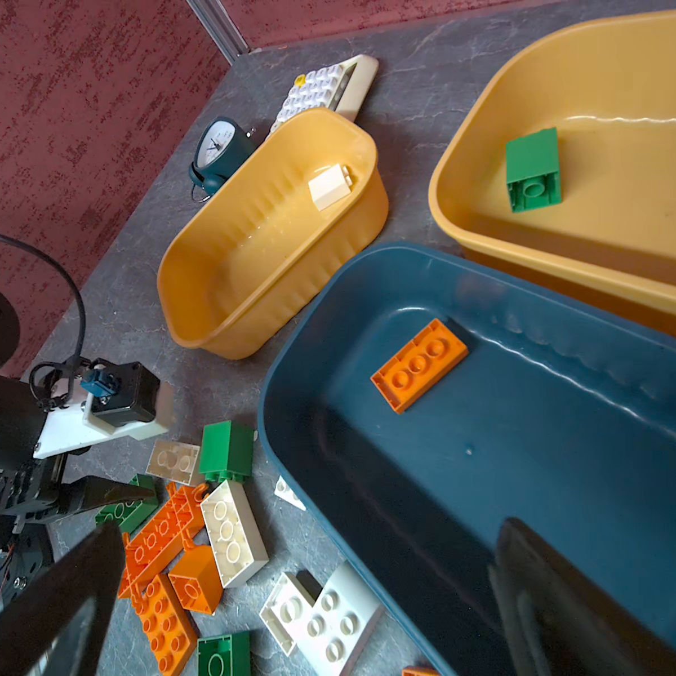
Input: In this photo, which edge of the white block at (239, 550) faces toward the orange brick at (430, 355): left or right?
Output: Right
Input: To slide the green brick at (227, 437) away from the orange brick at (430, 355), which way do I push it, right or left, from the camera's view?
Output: Left
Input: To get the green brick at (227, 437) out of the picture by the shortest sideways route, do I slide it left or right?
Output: Left
